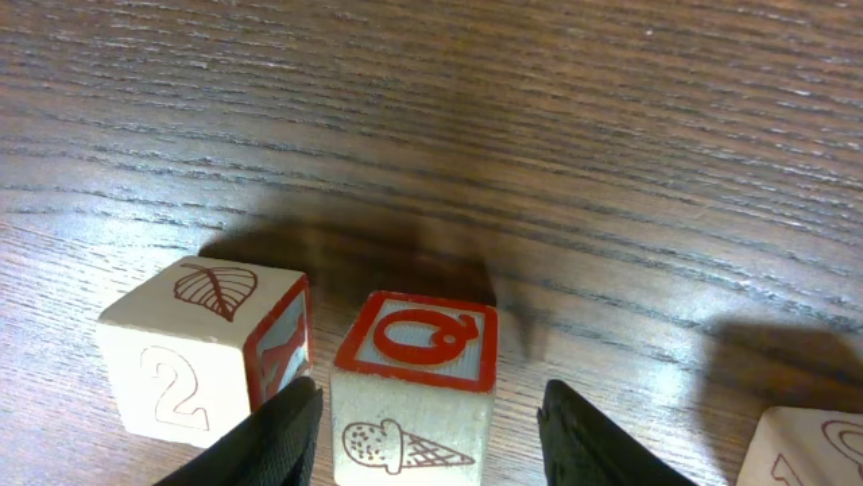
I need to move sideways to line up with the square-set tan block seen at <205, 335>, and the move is 4.1 cm to the left.
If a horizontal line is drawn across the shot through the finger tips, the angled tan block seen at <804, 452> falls below it.
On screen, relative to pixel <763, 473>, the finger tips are higher.
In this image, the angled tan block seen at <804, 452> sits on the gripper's right.
